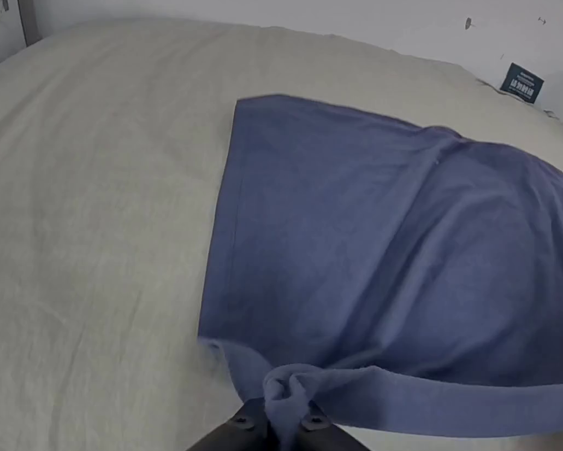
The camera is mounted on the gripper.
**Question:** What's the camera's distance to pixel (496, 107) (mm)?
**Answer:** 652

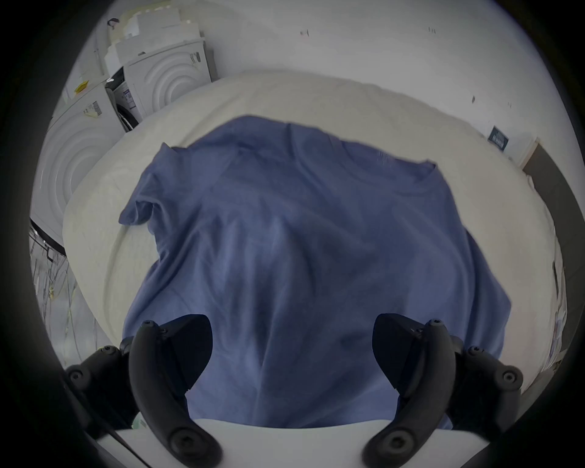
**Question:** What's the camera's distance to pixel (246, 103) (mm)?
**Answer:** 335

